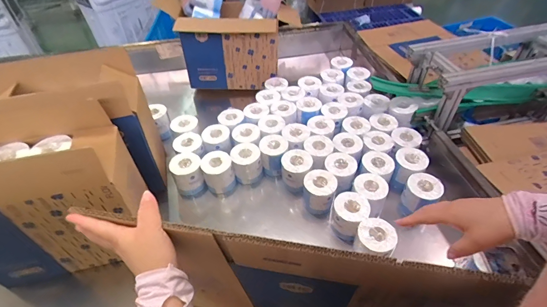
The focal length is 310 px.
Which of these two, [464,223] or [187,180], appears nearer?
[464,223]

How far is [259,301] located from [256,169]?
1.578 ft

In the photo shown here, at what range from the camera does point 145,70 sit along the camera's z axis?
1.670 metres

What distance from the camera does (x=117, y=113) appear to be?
0.810 m

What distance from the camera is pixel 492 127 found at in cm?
117.7

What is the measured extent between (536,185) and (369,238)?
535mm

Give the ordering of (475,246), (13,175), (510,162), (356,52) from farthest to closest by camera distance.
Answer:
(356,52), (510,162), (13,175), (475,246)

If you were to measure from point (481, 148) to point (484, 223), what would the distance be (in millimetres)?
934

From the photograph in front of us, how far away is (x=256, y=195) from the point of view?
1099 millimetres

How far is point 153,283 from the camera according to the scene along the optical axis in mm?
335

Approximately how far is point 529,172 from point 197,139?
1045mm

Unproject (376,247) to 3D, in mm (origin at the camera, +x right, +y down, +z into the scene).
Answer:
(262, 239, 790)

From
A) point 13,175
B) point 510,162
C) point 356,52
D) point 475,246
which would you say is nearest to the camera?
point 475,246

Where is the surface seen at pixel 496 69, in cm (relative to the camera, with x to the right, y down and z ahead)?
(77.5, -29.2, 108.2)

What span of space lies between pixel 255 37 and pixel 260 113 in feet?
1.117

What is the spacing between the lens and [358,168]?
1.004 meters

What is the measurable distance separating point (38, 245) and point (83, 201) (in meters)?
0.208

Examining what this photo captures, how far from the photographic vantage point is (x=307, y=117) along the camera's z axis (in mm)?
1248

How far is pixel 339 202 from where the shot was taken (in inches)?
35.45

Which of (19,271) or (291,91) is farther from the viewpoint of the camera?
(291,91)

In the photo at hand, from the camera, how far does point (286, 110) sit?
123.8cm

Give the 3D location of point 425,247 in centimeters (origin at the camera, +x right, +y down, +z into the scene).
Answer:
(45.2, 28.1, 92.6)

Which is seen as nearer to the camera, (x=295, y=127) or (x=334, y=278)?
(x=334, y=278)
